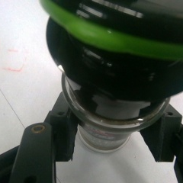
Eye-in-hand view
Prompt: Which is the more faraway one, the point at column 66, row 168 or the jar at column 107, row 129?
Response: the point at column 66, row 168

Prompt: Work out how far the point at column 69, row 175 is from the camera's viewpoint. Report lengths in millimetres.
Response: about 120 millimetres

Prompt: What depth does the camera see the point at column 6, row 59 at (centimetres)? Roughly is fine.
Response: about 17 centimetres

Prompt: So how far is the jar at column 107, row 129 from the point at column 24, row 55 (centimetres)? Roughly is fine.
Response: about 14 centimetres

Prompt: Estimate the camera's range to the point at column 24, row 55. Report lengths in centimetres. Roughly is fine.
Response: about 17 centimetres

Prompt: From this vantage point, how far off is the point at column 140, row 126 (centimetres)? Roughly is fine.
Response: about 7 centimetres

